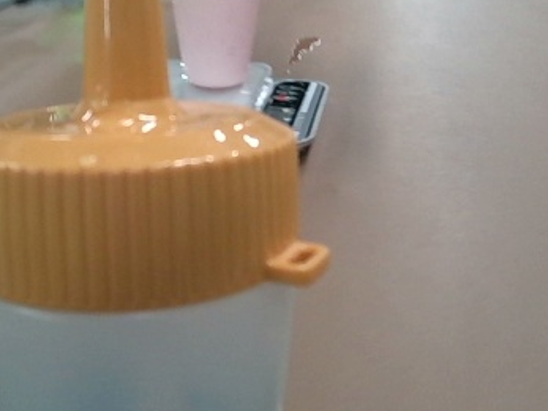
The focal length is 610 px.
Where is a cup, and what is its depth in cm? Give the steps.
Position in the image: (217, 10)
Opposite edges: (177, 33), (255, 33)
Apparent size = 255 - 177 = 78 px
True size ~ 6.6 cm
Distance from the camera = focal length * true size / apparent size = 610 * 6.6 / 78 = 51.6 cm
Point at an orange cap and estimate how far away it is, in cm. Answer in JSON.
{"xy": [131, 199], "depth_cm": 7.3}
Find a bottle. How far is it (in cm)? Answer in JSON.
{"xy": [135, 260], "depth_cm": 7.4}
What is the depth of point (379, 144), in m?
0.509
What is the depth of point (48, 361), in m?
0.079
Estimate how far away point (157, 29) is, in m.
0.093
